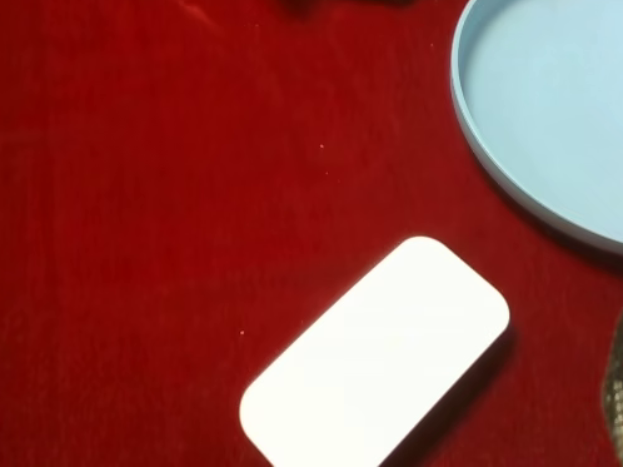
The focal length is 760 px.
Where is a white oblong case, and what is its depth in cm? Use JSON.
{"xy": [377, 371], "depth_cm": 33.5}
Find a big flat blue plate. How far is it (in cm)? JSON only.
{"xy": [577, 79], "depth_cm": 45.0}
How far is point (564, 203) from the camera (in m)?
0.400
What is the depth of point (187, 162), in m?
0.415
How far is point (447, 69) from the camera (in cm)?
46.0
